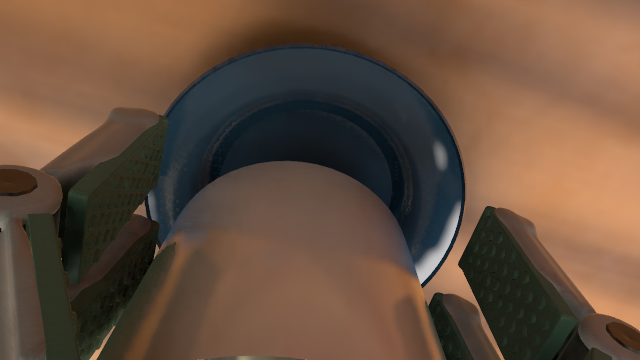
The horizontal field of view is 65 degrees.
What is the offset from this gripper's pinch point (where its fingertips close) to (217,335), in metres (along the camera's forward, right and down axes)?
(-0.053, -0.013, 0.004)

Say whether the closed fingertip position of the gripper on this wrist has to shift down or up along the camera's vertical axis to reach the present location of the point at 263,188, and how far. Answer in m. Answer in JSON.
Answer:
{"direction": "up", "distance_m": 0.019}

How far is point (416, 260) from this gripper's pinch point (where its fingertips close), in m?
0.062

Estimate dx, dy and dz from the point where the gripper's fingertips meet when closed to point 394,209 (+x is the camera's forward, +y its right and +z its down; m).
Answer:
(0.048, 0.031, -0.011)

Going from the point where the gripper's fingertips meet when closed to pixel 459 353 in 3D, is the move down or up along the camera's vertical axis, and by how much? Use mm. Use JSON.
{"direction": "down", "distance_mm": 23}

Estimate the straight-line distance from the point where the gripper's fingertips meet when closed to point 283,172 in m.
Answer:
0.026

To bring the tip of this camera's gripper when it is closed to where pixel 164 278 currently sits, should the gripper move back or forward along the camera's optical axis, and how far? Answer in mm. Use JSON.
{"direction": "back", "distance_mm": 28}

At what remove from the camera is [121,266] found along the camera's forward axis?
11.9cm

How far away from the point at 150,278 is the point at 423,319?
62 mm

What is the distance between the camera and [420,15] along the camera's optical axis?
6.34 inches

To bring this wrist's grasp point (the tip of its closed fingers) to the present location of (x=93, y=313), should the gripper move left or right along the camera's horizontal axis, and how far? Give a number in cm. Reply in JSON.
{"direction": "left", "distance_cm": 4.5}

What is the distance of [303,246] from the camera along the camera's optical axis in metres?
0.107

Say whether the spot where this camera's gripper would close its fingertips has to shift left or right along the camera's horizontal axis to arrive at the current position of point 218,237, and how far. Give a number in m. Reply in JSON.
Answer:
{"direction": "left", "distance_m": 0.019}

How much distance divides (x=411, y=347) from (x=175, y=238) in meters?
0.066

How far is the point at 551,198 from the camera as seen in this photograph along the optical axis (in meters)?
0.189

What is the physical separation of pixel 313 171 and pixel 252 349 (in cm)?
7.4

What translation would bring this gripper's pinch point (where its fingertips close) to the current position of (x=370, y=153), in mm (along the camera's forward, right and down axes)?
(42, 21, -31)

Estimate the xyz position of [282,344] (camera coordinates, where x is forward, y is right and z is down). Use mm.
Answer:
(79, -6, 26)

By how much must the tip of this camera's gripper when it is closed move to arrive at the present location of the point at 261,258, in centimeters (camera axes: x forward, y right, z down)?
(-3.3, -0.8, -0.5)

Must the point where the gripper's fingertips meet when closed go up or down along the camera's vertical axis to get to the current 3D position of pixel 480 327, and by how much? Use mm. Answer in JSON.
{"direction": "down", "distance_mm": 19}
